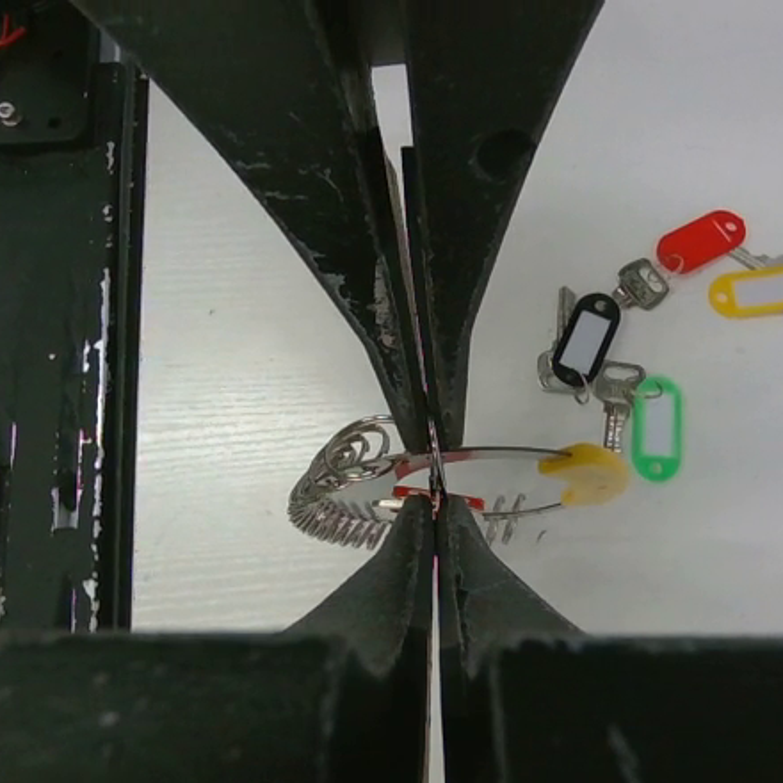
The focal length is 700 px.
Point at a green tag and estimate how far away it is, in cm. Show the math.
Pixel: (657, 410)
Edge pixels: (657, 376), (657, 481)
Span in pixels = 481 - 376 = 105 px
Real span ~ 4.9 cm
Distance = focal length * real span / span in pixels = 700 * 4.9 / 105 = 32.7 cm
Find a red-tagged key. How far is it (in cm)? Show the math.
Pixel: (702, 241)
Edge pixels: (692, 223), (712, 261)
Span in pixels = sqrt((712 - 692)**2 + (261 - 223)**2) = 43 px
Real span ~ 2.1 cm
Distance = focal length * real span / span in pixels = 700 * 2.1 / 43 = 34.2 cm
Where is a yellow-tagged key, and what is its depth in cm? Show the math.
Pixel: (773, 289)
Edge pixels: (757, 271), (764, 313)
Span in pixels = sqrt((764 - 757)**2 + (313 - 271)**2) = 43 px
Real span ~ 2.1 cm
Distance = focal length * real span / span in pixels = 700 * 2.1 / 43 = 34.2 cm
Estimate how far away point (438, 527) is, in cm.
12.3
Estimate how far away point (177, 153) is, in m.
0.34
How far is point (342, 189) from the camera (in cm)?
9.1
